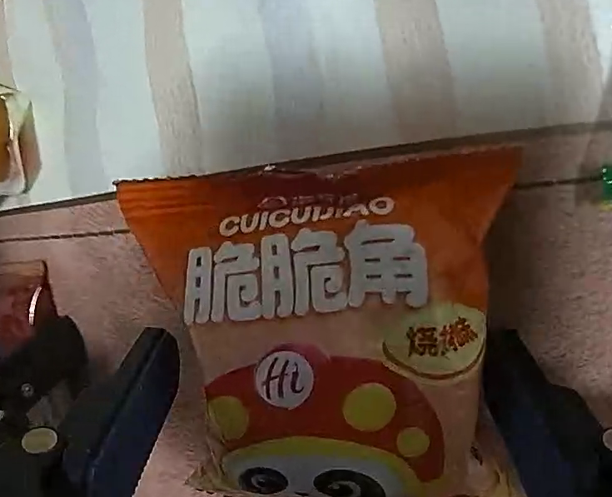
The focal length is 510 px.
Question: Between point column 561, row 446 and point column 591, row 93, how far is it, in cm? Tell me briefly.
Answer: My estimate is 7.2 centimeters.

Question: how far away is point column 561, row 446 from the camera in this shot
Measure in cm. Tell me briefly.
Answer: About 7.3 centimeters.

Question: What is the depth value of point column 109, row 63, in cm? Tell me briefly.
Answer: Roughly 12.8 centimeters from the viewpoint.

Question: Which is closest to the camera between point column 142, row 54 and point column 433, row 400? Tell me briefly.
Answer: Point column 433, row 400 is in front.

